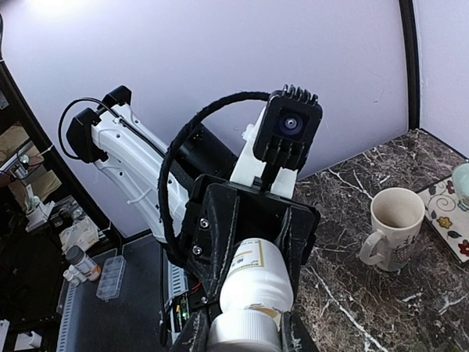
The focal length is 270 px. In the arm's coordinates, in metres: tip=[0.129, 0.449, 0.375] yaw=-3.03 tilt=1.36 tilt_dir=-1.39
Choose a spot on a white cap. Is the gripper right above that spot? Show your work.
White cap: pixel (244, 336)
Going straight down, the gripper lands at: (243, 324)
Offset right in the picture ≈ 0.005 m
Offset up in the picture ≈ -0.011 m
Picture right, in the arm's axes = (cos(yaw), sin(yaw)) = (cos(-3.03), sin(-3.03)) = (-0.994, -0.111)
Picture up, in the arm's axes = (-sin(yaw), cos(yaw)) = (0.111, -0.994)
Move = offset right × picture right + offset up × picture up = 0.005 × (-0.994, -0.111) + (-0.011) × (0.111, -0.994) = (-0.006, 0.010) m
New position = tip + move = (0.129, 0.449) + (-0.006, 0.010) = (0.123, 0.459) m
Length of the move = √((-0.006)² + 0.010²) = 0.012 m
Lined up (within 0.02 m)? 0.012 < 0.02, so yes
